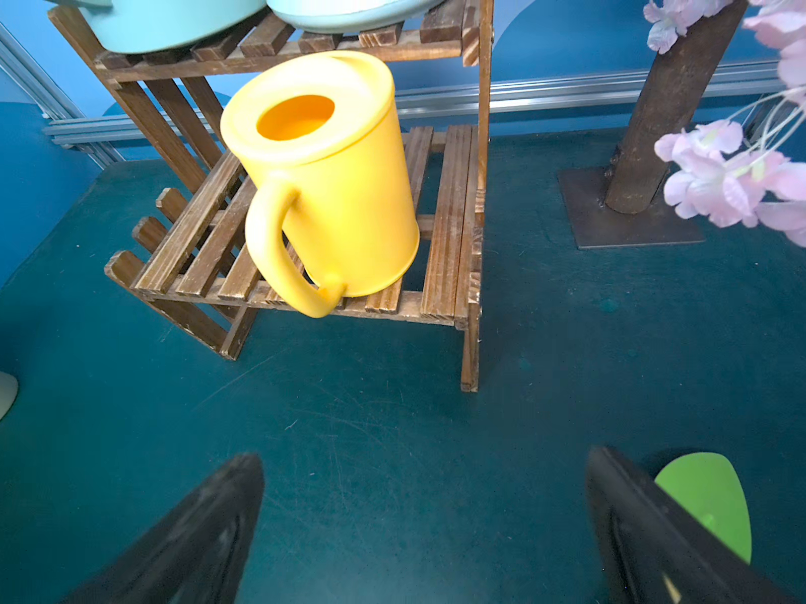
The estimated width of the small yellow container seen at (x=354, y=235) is 9 centimeters.
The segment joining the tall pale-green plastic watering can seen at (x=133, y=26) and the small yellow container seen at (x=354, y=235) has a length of 19 centimeters.
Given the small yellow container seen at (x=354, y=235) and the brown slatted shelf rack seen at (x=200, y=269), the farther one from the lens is the brown slatted shelf rack.
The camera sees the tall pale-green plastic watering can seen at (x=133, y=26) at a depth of 22 centimeters.
